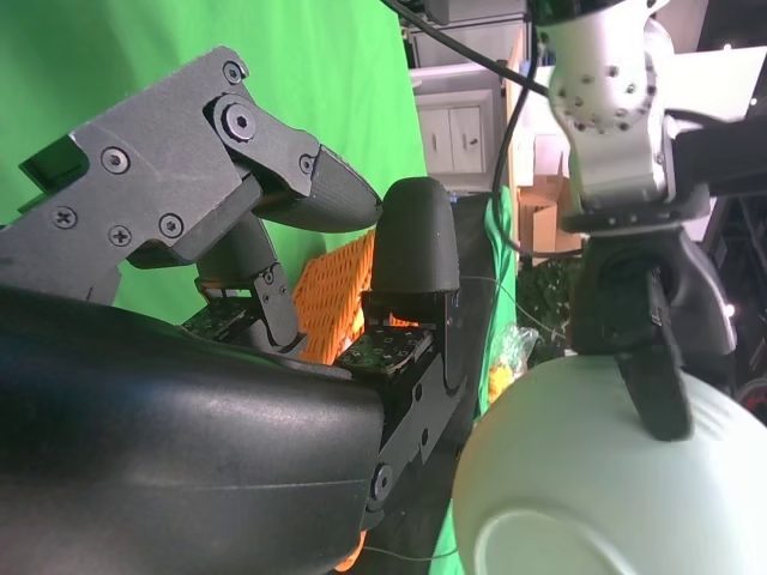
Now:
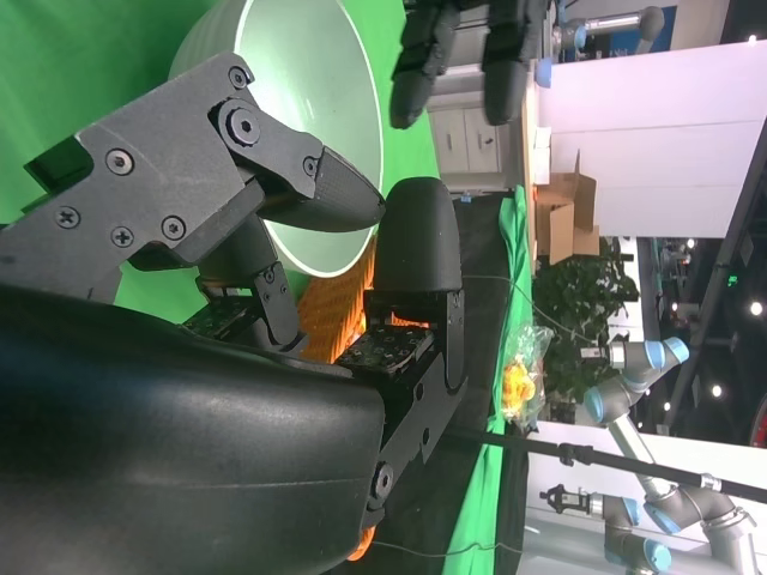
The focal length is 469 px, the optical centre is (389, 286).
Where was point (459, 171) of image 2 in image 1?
[444, 171]
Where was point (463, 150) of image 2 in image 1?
[448, 150]
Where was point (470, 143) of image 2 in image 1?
[455, 143]
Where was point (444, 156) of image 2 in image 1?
[429, 156]
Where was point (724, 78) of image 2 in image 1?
[702, 85]
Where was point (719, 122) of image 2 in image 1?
hidden
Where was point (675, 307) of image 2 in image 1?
hidden
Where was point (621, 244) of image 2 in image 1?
hidden
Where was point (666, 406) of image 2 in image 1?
hidden
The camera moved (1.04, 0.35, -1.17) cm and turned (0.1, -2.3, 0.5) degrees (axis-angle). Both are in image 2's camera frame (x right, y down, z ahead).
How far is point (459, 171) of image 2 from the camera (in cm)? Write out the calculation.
Match in image 1: (444, 171)
Lens distortion: small
With the camera's turn undone = (444, 171) rotated by (-0.1, 2.3, -0.5) degrees = (462, 171)
Shift in x = 462 − 459 = 3 px, too small to triangulate
Depth by eye ≈ 253.6 cm
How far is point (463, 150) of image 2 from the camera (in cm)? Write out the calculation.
Match in image 1: (448, 150)
Lens distortion: small
With the camera's turn undone = (448, 150) rotated by (-0.1, 2.3, -0.5) degrees = (466, 150)
Shift in x = 466 − 463 = 3 px, too small to triangulate
Depth by eye ≈ 247.1 cm
